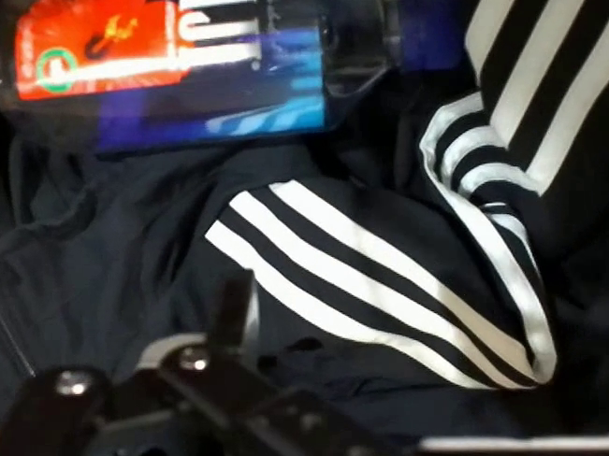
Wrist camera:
From the camera, how far is the bottle at pixel <212, 49> in inches? Leave out the unit.
Answer:
9.8
depth from camera for the surface at <80, 250>
I need it in inches. Leave out the unit.
Answer:
12.3
please estimate depth for the surface at <534, 192>
I need it in inches. Leave out the unit.
Answer:
9.9
How far off is the surface at <566, 49> from whoever took this picture in inches? Leave out the unit.
Answer:
8.5
What's the depth to the surface at <602, 107> in inches? Leave out the unit.
Answer:
8.8
Can you measure the surface at <566, 49> to the bottle at pixel <212, 49> in inches? Leave out the unit.
Answer:
4.8
Camera-to-surface at <371, 266> range in inches? Leave out the unit.
Answer:
11.5
Tell me how far into the scene the surface at <451, 322> sits, measured from the camera. I need it in inches. Leave out the unit.
Answer:
11.4
